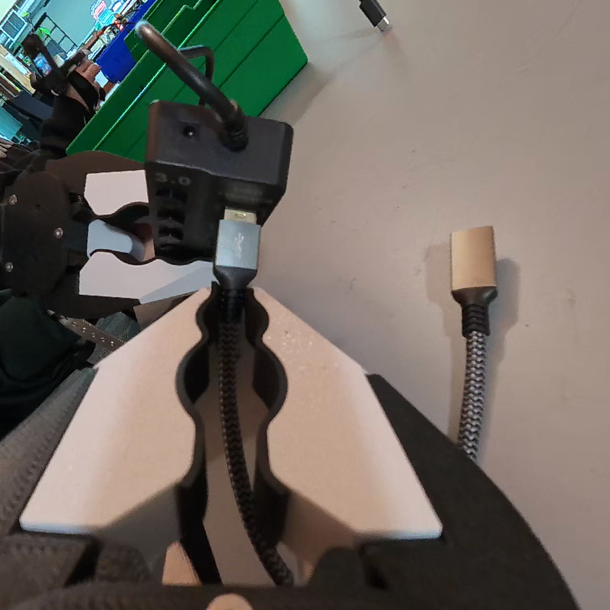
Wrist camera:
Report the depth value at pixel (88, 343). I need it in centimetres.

about 36.8 cm

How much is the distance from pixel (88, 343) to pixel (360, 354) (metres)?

about 0.277 m

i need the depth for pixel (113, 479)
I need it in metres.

about 0.065 m

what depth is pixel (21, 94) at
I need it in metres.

about 2.095 m

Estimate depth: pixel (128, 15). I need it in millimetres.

about 3347 mm

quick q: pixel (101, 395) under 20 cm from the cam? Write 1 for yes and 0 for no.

1

